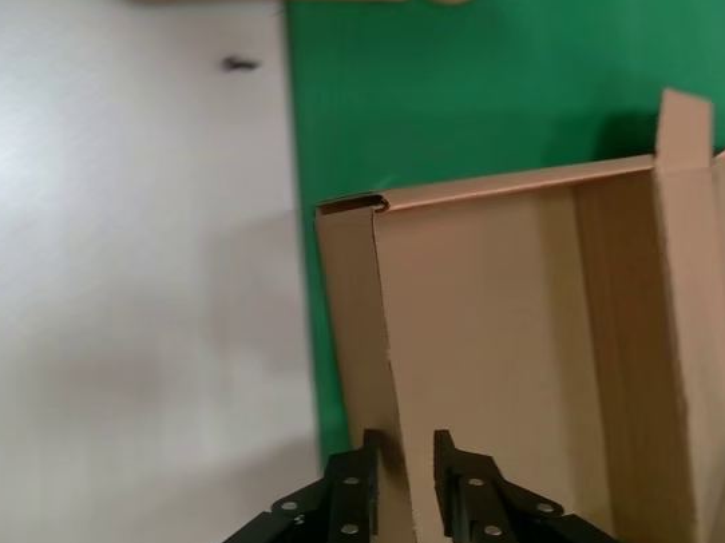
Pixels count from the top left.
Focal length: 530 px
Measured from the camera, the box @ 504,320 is 28.5 cm away.
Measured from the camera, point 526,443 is 29.5 cm away.
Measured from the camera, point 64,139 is 17.9 cm away.
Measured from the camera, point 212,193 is 20.6 cm away.
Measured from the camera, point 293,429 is 22.8 cm away.
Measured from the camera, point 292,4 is 21.9 cm away.
